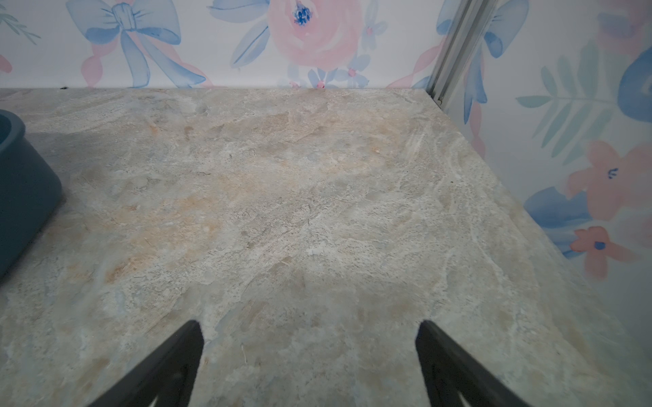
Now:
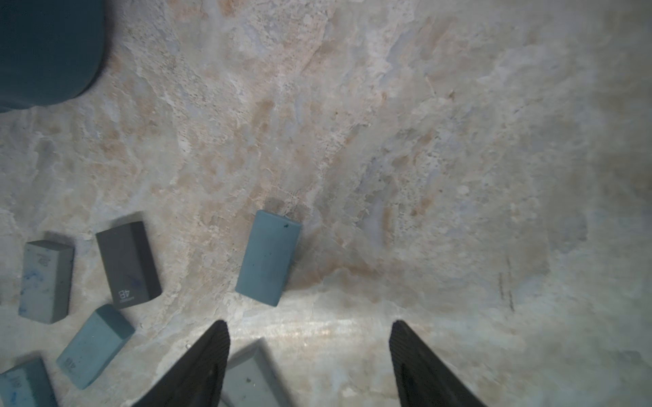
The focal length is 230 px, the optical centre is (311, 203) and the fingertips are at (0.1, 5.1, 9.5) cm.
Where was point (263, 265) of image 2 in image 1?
out of view
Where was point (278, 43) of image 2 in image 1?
[137, 307]
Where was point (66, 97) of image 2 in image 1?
out of view
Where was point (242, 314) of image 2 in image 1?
out of view
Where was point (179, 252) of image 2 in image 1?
out of view
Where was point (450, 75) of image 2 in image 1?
[260, 346]
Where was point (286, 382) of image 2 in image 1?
out of view
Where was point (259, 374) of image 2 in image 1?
out of view
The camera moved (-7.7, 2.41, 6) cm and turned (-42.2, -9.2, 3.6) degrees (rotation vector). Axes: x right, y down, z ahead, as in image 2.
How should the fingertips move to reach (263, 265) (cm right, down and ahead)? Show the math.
Match in image 1: out of view, so can't triangulate
Depth by eye ≈ 12.3 cm
Right of the camera ≈ -2.6 cm
Down from the camera ≈ 3.1 cm
Offset = (right, down, depth) - fingertips = (-2.6, 3.1, 12.3) - (0.1, 5.1, 9.5) = (-2.7, -2.0, 2.8) cm
Between the fingers? no
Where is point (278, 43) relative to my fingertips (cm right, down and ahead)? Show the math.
Match in image 1: (137, 307)
Lens distortion: small, but non-square pixels can throw off triangulation
Depth by eye ≈ 12.7 cm
Right of the camera ≈ -1.8 cm
Down from the camera ≈ -8.3 cm
Offset = (right, down, depth) - fingertips = (-1.8, -8.3, 12.7) - (0.1, 5.1, 9.5) = (-1.9, -13.4, 3.2) cm
Between the fingers? no
